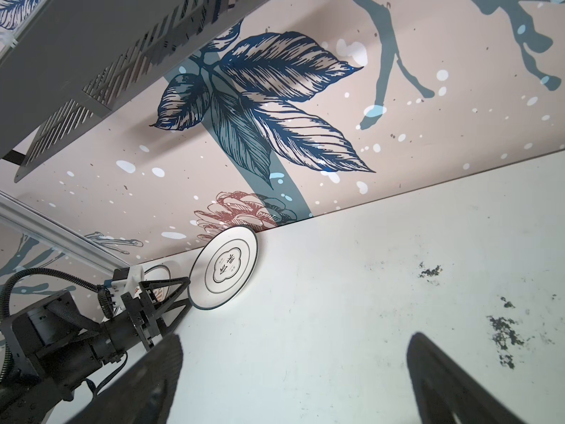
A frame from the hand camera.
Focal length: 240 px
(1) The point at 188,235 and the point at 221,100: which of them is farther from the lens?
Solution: point at 188,235
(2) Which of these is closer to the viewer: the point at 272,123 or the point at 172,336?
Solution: point at 172,336
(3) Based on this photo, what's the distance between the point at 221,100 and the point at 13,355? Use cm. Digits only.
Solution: 40.1
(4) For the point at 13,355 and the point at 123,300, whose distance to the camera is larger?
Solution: point at 123,300
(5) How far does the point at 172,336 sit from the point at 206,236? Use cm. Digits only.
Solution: 53.5
